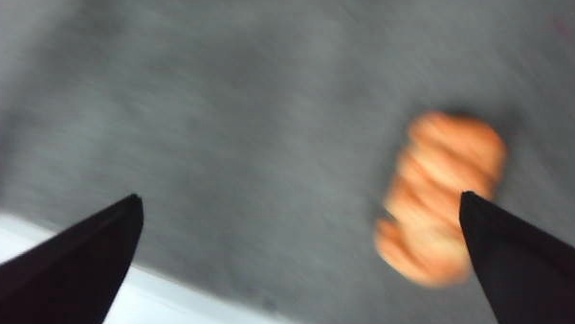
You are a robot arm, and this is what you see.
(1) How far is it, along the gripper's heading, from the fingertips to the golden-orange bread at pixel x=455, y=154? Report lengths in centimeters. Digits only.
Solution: 13.5
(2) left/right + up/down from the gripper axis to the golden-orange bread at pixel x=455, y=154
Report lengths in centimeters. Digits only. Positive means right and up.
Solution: [9.6, -5.5]
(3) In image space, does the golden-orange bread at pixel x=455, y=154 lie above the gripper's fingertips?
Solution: yes
